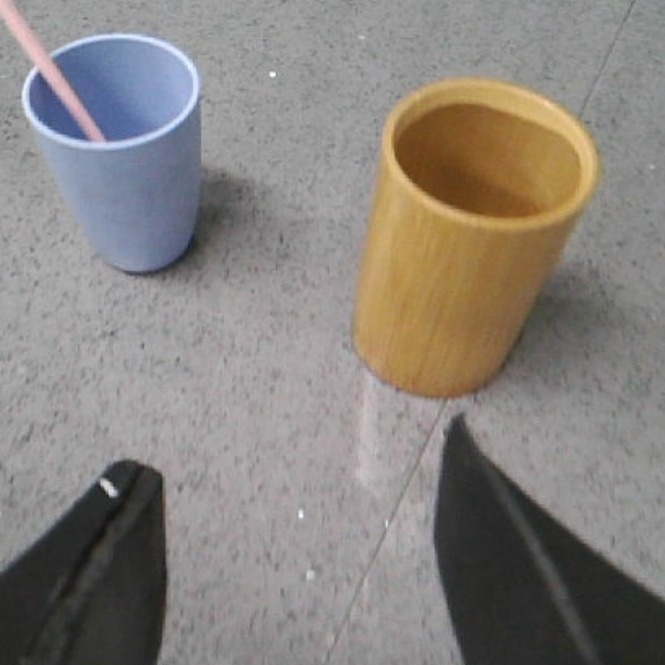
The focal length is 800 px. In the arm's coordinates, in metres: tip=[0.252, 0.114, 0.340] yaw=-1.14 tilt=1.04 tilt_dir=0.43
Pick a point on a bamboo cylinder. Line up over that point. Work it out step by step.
Bamboo cylinder: pixel (489, 167)
Where the gripper would land: below the image
Gap right in the image: about 0.087 m
Gap up in the image: about 0.215 m
Image right, in the arm's axes = (cos(yaw), sin(yaw)) = (cos(-1.14), sin(-1.14)) = (0.418, -0.909)
Image up, in the arm's axes = (-sin(yaw), cos(yaw)) = (0.909, 0.418)
Move = gap right * image right + gap up * image up = 0.087 * (0.418, -0.909) + 0.215 * (0.909, 0.418) = (0.232, 0.011) m
Goal = tip + move = (0.252, 0.114) + (0.232, 0.011) = (0.484, 0.125) m
Distance to move = sqrt(0.232^2 + 0.011^2) = 0.232 m
Already lined up (within 0.02 m)? 0.232 >= 0.02, so no
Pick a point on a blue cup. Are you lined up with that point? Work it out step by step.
Blue cup: pixel (128, 187)
Where the gripper would land: below the image
Gap right in the image: about -0.073 m
Gap up in the image: about 0.216 m
Image right, in the arm's axes = (cos(yaw), sin(yaw)) = (cos(-1.14), sin(-1.14)) = (0.418, -0.909)
Image up, in the arm's axes = (-sin(yaw), cos(yaw)) = (0.909, 0.418)
Move = gap right * image right + gap up * image up = -0.073 * (0.418, -0.909) + 0.216 * (0.909, 0.418) = (0.166, 0.157) m
Goal = tip + move = (0.252, 0.114) + (0.166, 0.157) = (0.418, 0.271) m
Distance to move = sqrt(0.166^2 + 0.157^2) = 0.228 m
Lined up (within 0.02 m)? 0.228 >= 0.02, so no
